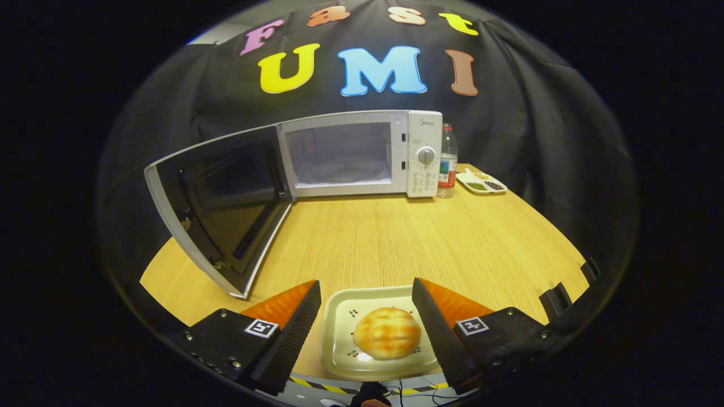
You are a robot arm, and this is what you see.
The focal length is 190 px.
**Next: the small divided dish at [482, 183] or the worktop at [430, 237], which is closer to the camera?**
The worktop.

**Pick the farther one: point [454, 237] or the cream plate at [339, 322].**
Point [454, 237].

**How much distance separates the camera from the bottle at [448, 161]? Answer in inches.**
16.3 in.

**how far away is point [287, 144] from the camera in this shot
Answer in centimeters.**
39.2 cm.

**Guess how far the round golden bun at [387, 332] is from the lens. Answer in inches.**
5.2 in.

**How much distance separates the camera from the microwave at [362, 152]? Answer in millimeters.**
431 mm.

